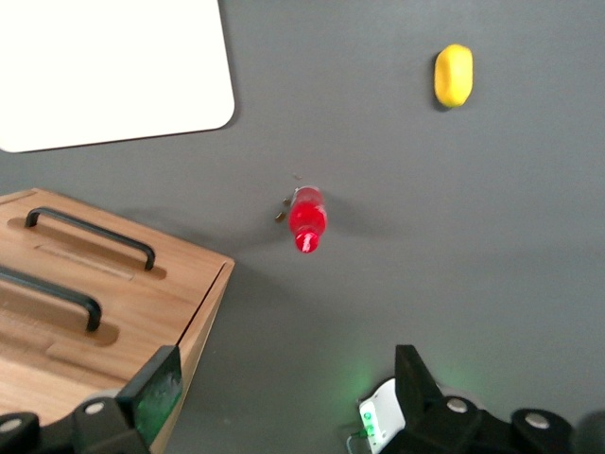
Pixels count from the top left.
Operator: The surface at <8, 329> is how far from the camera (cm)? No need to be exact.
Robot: 31 centimeters
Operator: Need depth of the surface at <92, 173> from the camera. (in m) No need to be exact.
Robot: 0.57 meters
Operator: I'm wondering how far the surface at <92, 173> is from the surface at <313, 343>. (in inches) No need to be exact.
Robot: 19 inches
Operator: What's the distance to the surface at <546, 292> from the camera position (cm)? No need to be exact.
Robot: 65 centimeters
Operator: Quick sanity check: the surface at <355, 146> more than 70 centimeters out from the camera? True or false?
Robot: false
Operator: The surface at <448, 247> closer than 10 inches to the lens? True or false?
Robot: false
